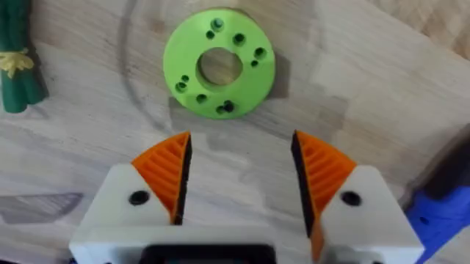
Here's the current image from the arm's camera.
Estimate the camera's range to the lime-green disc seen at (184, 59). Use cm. Estimated at 20.5 cm.
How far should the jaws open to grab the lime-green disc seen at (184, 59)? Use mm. The lime-green disc seen at (184, 59): about 87 mm.
